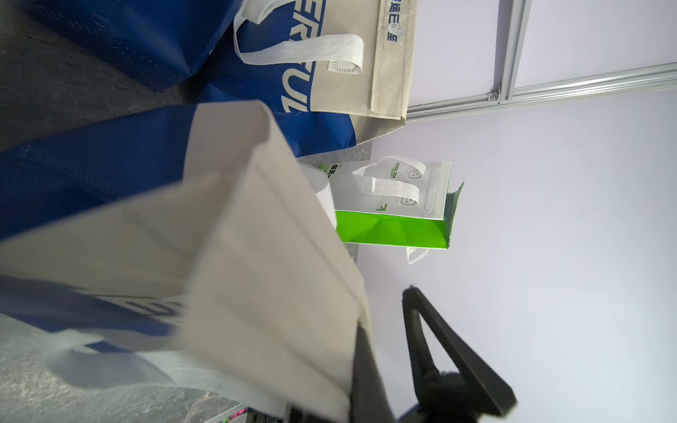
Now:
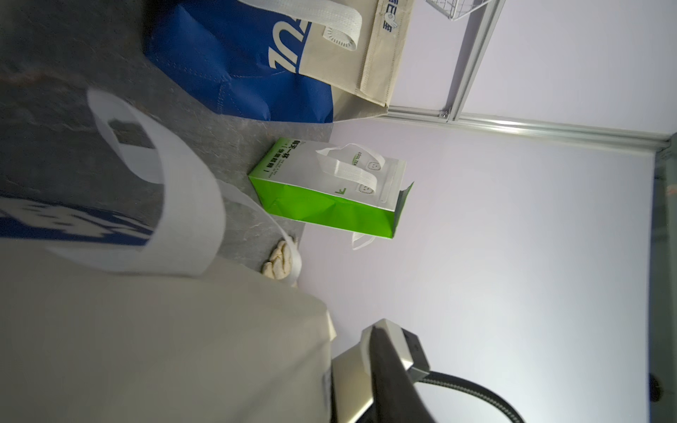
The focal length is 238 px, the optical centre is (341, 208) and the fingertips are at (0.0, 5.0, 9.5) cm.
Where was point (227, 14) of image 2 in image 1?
[244, 78]
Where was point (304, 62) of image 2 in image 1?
[314, 100]
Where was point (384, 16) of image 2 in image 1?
[387, 27]
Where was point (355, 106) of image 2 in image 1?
[374, 124]
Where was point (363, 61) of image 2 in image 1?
[370, 80]
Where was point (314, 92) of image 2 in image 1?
[333, 121]
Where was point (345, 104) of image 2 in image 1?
[364, 124]
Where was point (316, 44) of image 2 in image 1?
[323, 79]
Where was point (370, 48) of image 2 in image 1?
[376, 65]
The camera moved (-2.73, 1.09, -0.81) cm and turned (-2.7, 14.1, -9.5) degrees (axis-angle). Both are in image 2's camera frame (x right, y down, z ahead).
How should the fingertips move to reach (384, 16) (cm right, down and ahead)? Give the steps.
Match in image 1: (387, 27)
Lens distortion: small, but non-square pixels can throw off triangulation
Depth ≈ 23.4 cm
Right of the camera ≈ 4.3 cm
Down from the camera ≈ -17.7 cm
Offset = (right, down, depth) - fingertips = (4.3, -17.7, 23.4) - (0.0, 5.0, 9.5) = (4.3, -22.7, 13.9) cm
Between the fingers? no
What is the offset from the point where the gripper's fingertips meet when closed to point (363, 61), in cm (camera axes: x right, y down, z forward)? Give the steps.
Match in image 1: (370, 80)
Lens distortion: small
With the camera's turn undone = (370, 80) rotated by (2.7, -14.1, 9.5) degrees = (333, 68)
Shift in x = 333 - 363 = -30 px
Pixels from centre = 333 - 341 = -8 px
Depth = (focal length · move right - pixels from centre · move ahead) / shift = (238 · (-2.73) - (-8) · (-0.81)) / (-30) = (-649.74 - 6.48) / (-30) = -656.22 / (-30) = 21.9 cm
Right of the camera ≈ 2.0 cm
Down from the camera ≈ -12.7 cm
Offset = (right, down, depth) - fingertips = (2.0, -12.7, 21.9) - (0.0, 5.0, 9.5) = (2.0, -17.7, 12.4) cm
Between the fingers? no
